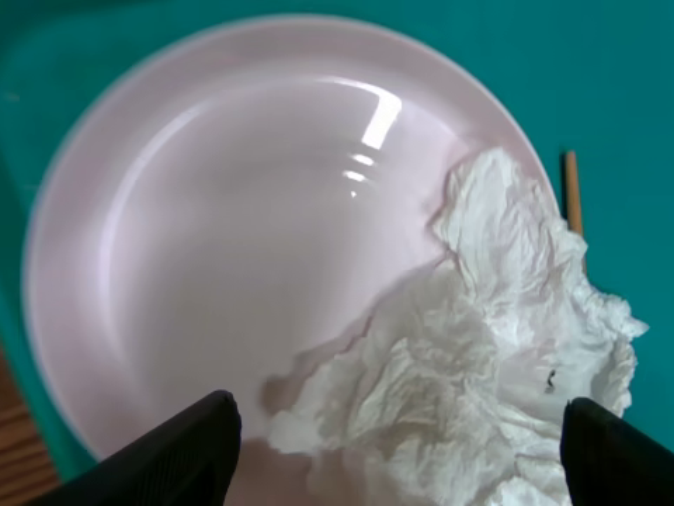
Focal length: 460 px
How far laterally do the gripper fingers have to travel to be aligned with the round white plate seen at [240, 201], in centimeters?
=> 6.0 left
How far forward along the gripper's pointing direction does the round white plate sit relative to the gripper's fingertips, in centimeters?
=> 9.0
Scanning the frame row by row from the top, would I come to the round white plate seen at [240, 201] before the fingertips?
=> yes
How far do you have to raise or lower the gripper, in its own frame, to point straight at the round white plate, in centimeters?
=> 1.5 up
